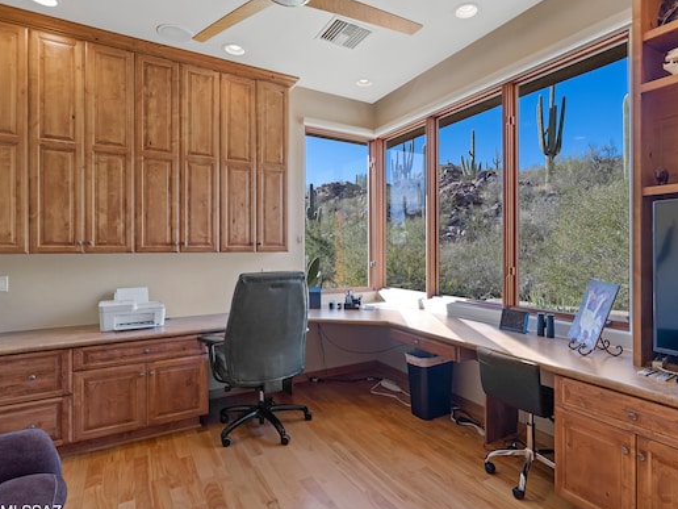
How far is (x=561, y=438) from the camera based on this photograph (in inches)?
78.4

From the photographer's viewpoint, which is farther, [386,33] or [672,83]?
[386,33]

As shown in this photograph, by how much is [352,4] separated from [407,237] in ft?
8.44

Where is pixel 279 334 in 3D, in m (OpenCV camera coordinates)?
(-0.42, 0.57, 2.93)

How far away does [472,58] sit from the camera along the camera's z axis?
10.8ft

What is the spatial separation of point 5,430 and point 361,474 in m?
2.22

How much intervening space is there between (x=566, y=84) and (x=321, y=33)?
1829 millimetres

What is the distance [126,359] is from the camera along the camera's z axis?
2960mm

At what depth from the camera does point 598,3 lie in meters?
2.34

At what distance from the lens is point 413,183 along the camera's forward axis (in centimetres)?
427

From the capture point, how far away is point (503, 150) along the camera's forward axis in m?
3.12

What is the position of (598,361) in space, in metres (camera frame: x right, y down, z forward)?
(1.39, 0.57, 2.05)

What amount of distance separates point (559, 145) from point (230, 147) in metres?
2.64

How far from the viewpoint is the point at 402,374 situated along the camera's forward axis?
4.15 metres

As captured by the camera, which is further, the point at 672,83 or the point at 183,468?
the point at 183,468

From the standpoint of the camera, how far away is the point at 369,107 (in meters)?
4.65

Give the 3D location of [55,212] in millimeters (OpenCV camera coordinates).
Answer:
(-1984, -297, 3017)

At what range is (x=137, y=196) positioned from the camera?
3.26 m

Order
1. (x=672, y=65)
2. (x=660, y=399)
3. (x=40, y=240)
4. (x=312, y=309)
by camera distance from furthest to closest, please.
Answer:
(x=312, y=309) > (x=40, y=240) > (x=672, y=65) > (x=660, y=399)

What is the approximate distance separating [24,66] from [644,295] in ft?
13.5

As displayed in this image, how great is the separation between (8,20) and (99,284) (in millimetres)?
1900

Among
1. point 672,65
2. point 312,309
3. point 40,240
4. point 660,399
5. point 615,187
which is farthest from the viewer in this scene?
point 312,309

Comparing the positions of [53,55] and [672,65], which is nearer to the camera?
[672,65]
